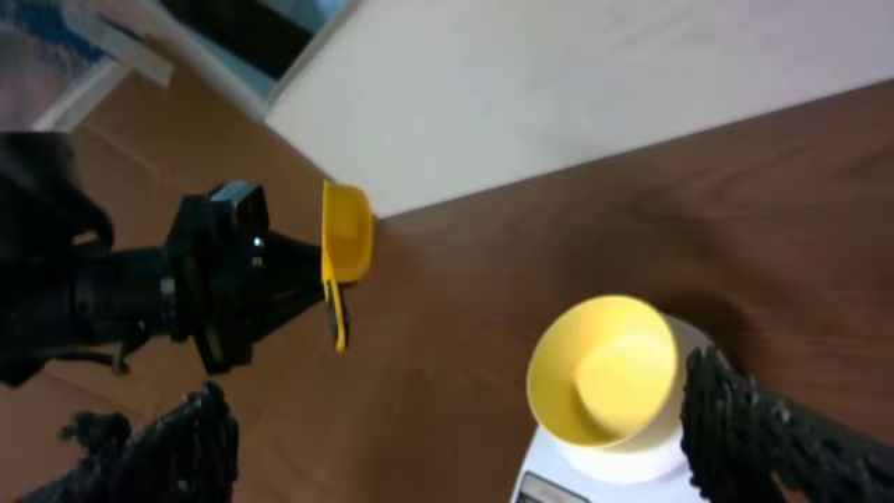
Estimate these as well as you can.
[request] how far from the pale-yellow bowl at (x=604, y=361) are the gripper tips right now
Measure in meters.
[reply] 0.319 meters
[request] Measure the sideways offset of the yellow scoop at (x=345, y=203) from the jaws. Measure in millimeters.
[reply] left: 61 millimeters
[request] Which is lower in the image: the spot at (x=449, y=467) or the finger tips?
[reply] the spot at (x=449, y=467)
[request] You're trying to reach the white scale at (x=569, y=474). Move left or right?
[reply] right
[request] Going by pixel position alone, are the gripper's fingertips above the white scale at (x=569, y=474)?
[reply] yes
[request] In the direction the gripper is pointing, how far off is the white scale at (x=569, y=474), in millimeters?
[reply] 184 millimeters
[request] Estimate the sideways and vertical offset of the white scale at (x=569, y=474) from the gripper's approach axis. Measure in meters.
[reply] right: 0.101 meters; down: 0.244 meters
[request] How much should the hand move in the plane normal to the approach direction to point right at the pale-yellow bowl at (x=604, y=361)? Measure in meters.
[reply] right: 0.133 meters; down: 0.171 meters
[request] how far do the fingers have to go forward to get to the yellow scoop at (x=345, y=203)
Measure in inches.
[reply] 7.7 inches
